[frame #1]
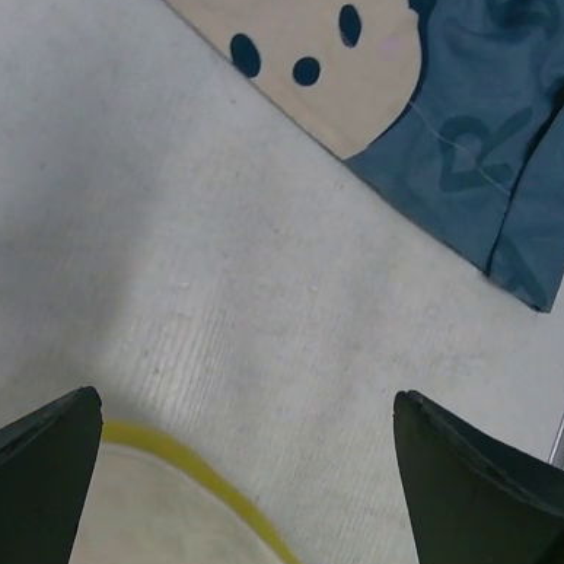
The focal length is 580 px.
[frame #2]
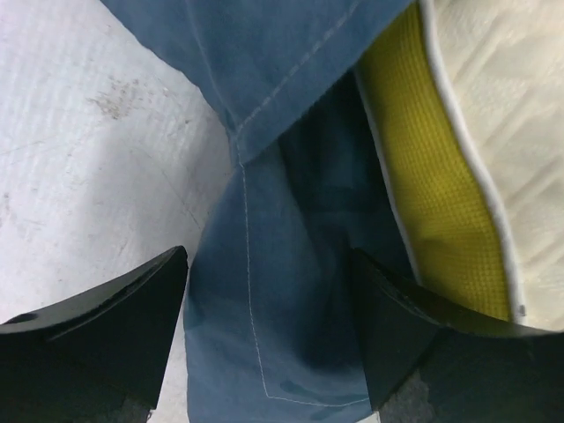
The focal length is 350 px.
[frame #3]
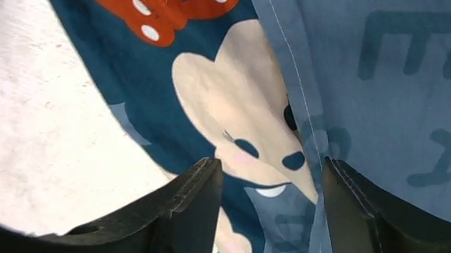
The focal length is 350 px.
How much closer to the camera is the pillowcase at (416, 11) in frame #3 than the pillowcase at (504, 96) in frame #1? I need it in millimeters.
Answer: 144 mm.
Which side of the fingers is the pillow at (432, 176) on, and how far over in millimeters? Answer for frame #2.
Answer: Right 45 mm.
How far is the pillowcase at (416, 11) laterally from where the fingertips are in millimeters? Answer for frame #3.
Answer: Right 75 mm.
